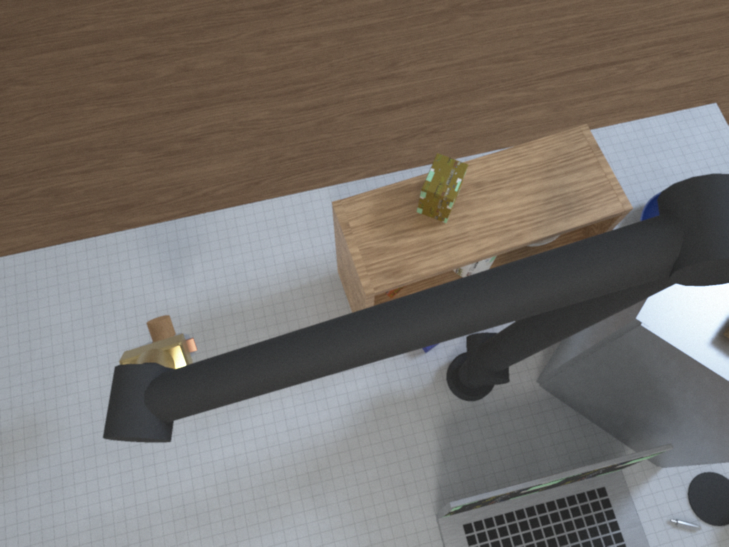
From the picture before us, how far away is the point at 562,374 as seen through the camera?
3.350 ft

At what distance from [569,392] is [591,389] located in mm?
75

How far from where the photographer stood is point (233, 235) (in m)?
1.242

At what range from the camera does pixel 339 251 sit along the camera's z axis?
104.4cm

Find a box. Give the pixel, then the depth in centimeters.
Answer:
[441,187], 85.1 centimeters

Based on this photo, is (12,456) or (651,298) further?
(12,456)

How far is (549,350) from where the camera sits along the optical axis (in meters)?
1.168

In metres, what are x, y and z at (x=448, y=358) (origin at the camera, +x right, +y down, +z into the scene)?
(0.162, 0.163, 1.159)

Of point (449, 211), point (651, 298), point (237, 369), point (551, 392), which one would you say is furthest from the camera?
point (551, 392)

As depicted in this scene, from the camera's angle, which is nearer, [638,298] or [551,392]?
[638,298]

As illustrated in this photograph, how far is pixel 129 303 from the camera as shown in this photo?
1190mm

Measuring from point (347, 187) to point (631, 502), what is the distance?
80.2 cm

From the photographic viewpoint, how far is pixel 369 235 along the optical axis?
907mm

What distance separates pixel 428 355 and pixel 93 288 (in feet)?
2.208

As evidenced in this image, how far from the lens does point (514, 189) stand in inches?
36.87

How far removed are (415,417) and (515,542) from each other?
0.268m

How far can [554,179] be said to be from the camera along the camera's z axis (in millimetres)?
944

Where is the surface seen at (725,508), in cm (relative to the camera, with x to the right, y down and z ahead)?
(63.7, 41.6, 106.9)
